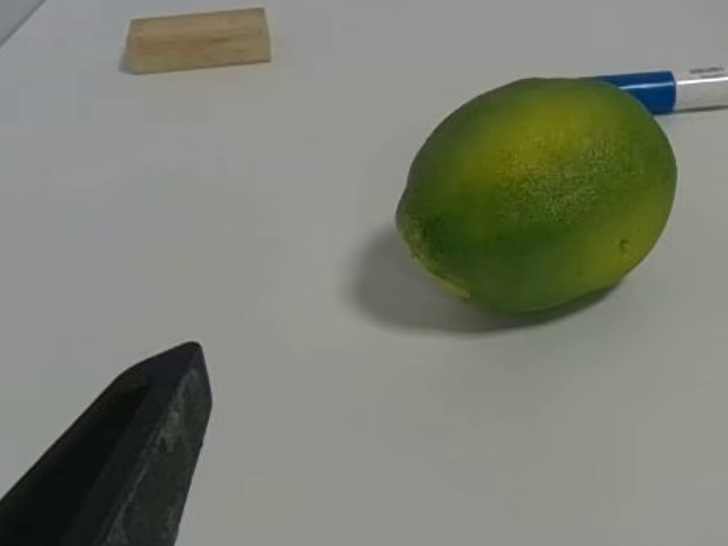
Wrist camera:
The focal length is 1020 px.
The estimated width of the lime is 8.1 cm.
